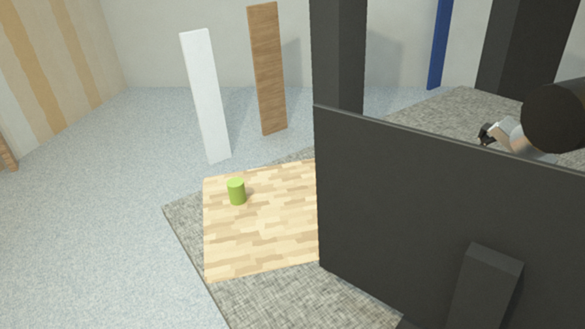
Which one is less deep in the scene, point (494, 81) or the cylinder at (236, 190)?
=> the cylinder at (236, 190)
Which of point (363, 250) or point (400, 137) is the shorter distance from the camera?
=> point (400, 137)
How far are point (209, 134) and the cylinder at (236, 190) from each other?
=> 1960 millimeters
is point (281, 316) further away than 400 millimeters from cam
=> yes
